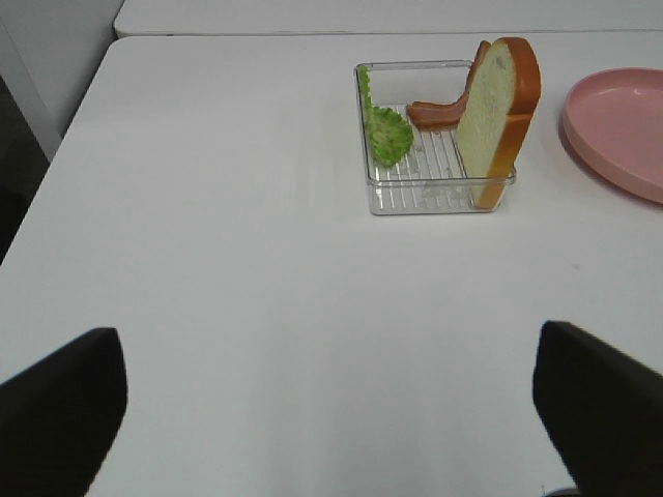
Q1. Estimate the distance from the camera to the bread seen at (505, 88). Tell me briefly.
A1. It's about 42 cm away.

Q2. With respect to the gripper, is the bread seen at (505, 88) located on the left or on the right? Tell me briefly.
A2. My answer: right.

